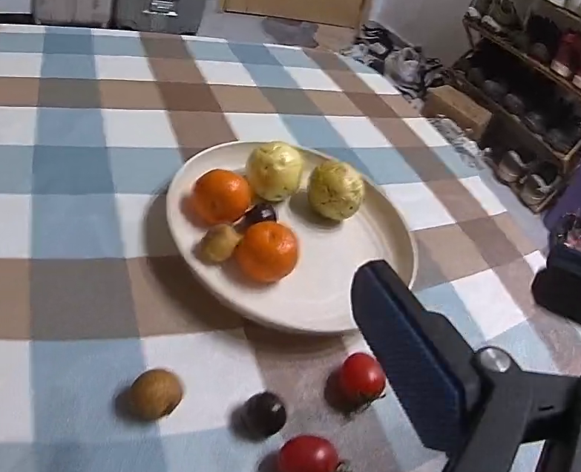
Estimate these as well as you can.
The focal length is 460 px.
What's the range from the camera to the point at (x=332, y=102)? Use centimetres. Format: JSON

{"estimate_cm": 57.6}

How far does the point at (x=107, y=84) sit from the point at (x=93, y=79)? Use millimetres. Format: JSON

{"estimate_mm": 20}

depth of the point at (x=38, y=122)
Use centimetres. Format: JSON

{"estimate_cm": 36.2}

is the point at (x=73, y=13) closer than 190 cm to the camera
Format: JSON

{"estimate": true}

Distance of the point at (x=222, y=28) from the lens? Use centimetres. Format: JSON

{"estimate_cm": 196.4}

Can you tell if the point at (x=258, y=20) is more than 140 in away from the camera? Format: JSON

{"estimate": false}

